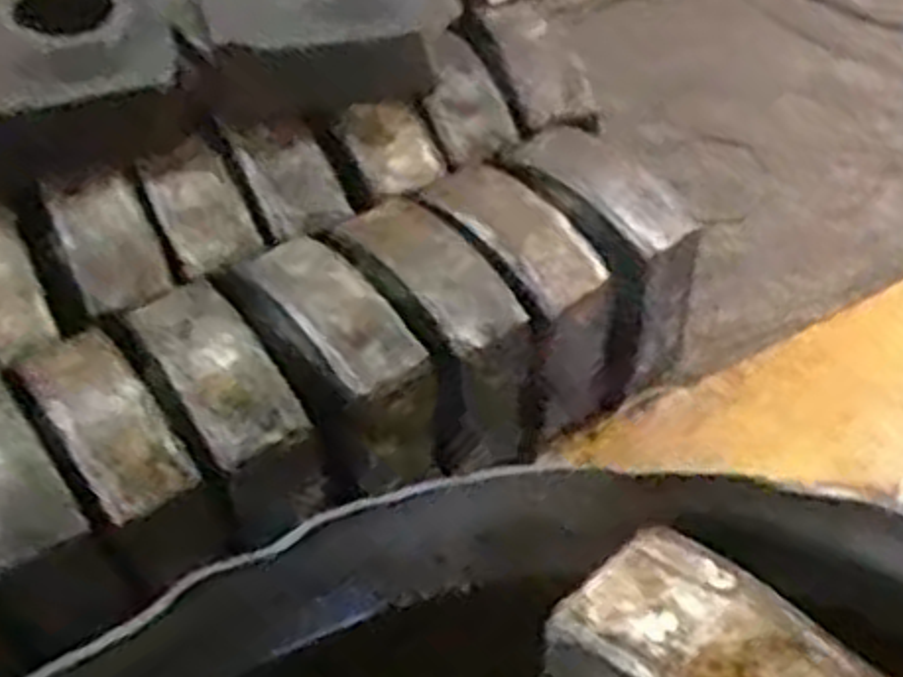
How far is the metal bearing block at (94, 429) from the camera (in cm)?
82.9
